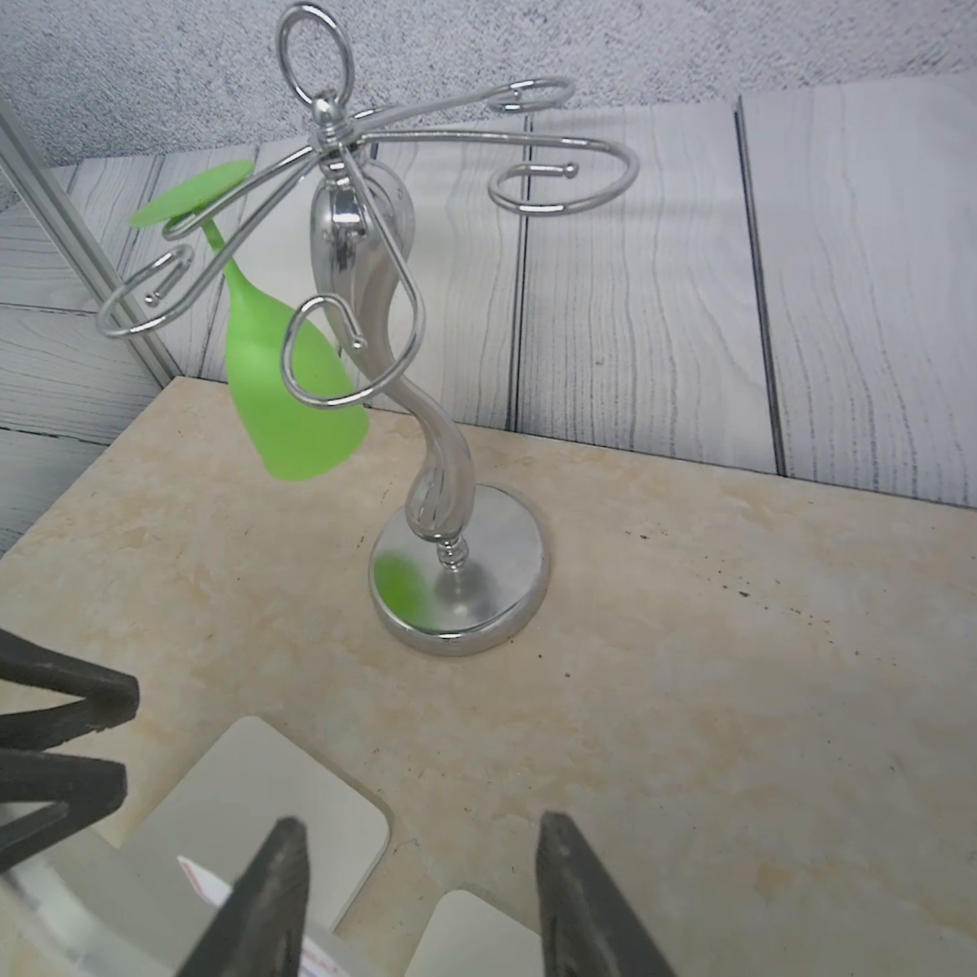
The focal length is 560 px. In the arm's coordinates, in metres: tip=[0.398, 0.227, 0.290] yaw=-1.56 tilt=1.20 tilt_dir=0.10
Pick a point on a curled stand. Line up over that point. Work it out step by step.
Curled stand: at (460, 552)
Spot straight below the gripper: (553, 975)
Offset right in the image: about -0.033 m
Offset up in the image: about 0.235 m
Image right, in the arm's axes = (cos(yaw), sin(yaw)) = (cos(-1.56), sin(-1.56)) = (0.011, -1.000)
Image up, in the arm's axes = (-sin(yaw), cos(yaw)) = (1.000, 0.011)
Move = offset right * image right + offset up * image up = -0.033 * (0.011, -1.000) + 0.235 * (1.000, 0.011) = (0.235, 0.036) m
Goal = tip + move = (0.398, 0.227) + (0.235, 0.036) = (0.633, 0.263) m
Length of the move = sqrt(0.235^2 + 0.036^2) = 0.238 m
Already lined up (within 0.02 m)? 0.238 >= 0.02, so no
